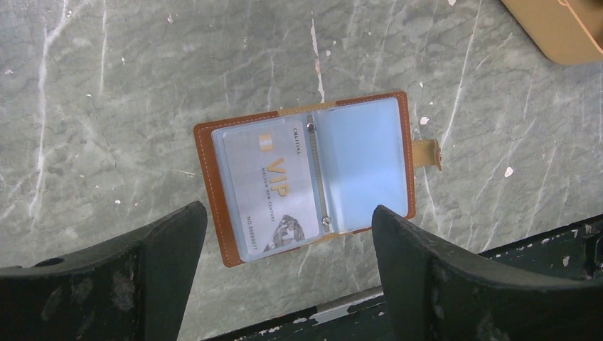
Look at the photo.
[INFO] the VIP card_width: 5 centimeters
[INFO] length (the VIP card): 9 centimeters
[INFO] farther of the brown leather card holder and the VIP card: the brown leather card holder
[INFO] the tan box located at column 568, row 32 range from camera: 23 centimeters
